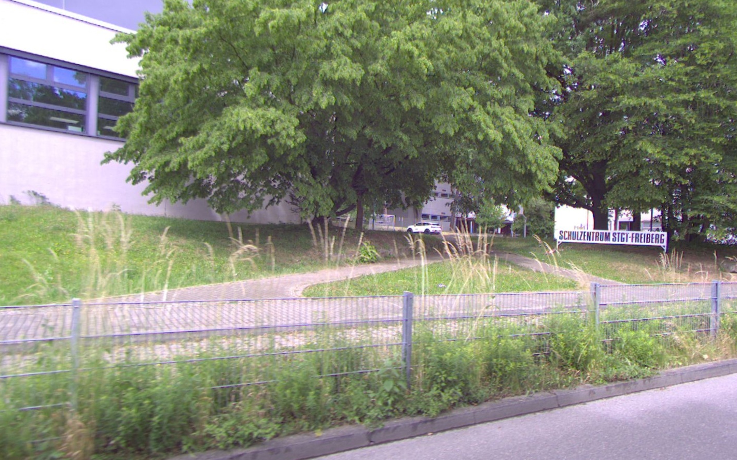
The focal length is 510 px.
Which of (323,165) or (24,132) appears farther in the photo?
(24,132)

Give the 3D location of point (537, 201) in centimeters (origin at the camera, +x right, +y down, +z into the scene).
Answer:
(1997, -328, 6030)

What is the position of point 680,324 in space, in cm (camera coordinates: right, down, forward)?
(398, 116, 644)

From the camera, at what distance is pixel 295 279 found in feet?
37.4

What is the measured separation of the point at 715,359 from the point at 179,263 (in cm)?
1099

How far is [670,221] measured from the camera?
19.9 m

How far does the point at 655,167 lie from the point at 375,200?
12.2 meters

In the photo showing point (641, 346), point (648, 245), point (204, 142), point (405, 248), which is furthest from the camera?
point (648, 245)

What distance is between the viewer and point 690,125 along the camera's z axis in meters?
18.5

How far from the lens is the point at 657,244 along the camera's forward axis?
20.9m

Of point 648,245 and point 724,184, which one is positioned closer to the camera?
point 724,184

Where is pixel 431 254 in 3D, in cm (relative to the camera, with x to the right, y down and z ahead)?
(213, 81, 1724)

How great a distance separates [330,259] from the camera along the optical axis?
49.3 feet

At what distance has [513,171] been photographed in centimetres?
1758

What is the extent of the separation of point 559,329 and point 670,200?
1807cm

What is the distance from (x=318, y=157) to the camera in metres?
16.0

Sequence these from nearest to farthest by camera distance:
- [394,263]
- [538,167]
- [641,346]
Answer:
[641,346]
[394,263]
[538,167]

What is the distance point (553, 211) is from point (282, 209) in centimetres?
4953

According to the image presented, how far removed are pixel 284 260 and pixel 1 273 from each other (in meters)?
6.54

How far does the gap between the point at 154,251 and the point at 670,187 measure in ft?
65.2

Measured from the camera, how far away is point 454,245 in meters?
21.4

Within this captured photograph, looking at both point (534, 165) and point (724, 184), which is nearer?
point (534, 165)

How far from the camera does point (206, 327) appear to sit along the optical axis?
718 cm
